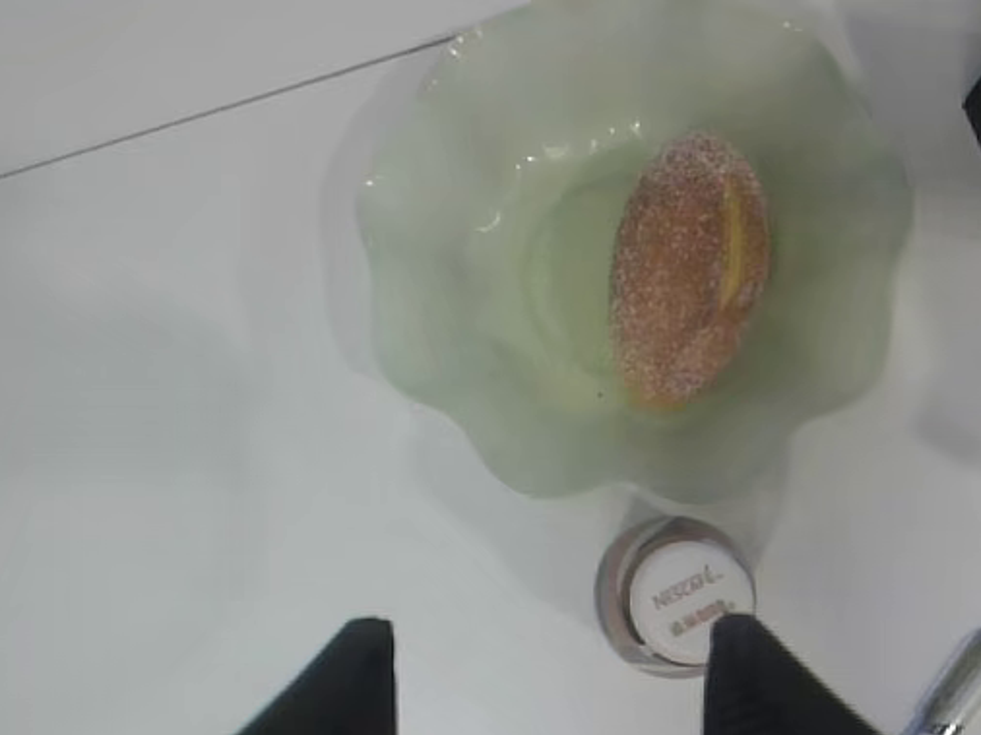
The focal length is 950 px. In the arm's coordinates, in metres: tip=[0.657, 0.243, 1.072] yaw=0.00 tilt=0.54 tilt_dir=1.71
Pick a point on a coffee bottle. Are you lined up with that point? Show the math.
Coffee bottle: pixel (677, 594)
Going straight down, the gripper lands at: (591, 624)
Gap right in the image: about 0.025 m
Gap up in the image: about 0.011 m
Image right, in the arm's axes = (cos(yaw), sin(yaw)) = (cos(0.00), sin(0.00)) = (1.000, 0.000)
Image up, in the arm's axes = (-sin(yaw), cos(yaw)) = (0.000, 1.000)
Move = gap right * image right + gap up * image up = 0.025 * (1.000, 0.000) + 0.011 * (0.000, 1.000) = (0.025, 0.011) m
Goal = tip + move = (0.657, 0.243) + (0.025, 0.011) = (0.682, 0.254) m
Distance to move = sqrt(0.025^2 + 0.011^2) = 0.027 m
Lined up (within 0.02 m)? 0.027 >= 0.02, so no
